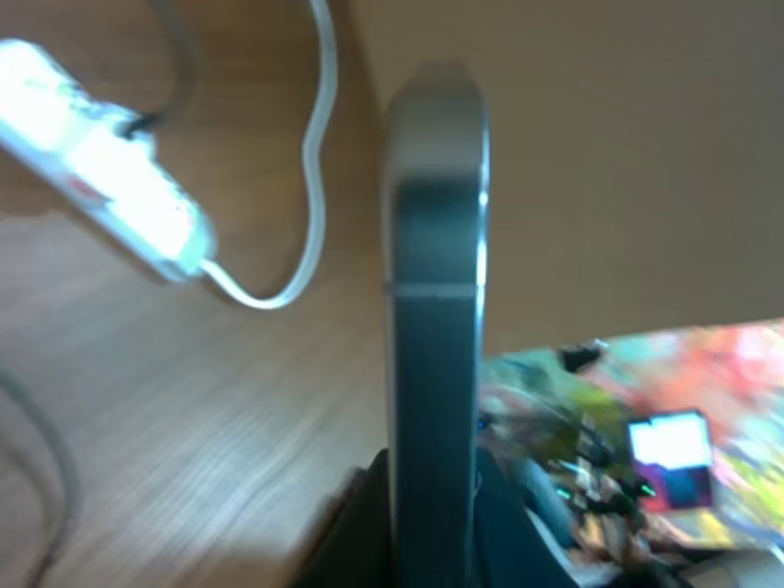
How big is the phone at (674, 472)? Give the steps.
Physical size ≈ 42.9 cm
Edges: (666, 412), (679, 509)
Size in pixels = √((679 - 666)² + (509 - 412)²) = 98 px
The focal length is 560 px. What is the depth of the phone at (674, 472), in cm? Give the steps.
Distance from the camera = focal length · physical size / size in pixels = 560 · 42.9 / 98 = 245.1 cm
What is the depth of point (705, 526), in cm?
245.6
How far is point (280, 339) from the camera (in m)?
0.602
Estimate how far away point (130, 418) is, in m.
0.422
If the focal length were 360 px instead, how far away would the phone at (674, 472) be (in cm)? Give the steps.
Distance from the camera = focal length · physical size / size in pixels = 360 · 42.9 / 98 = 157.6 cm
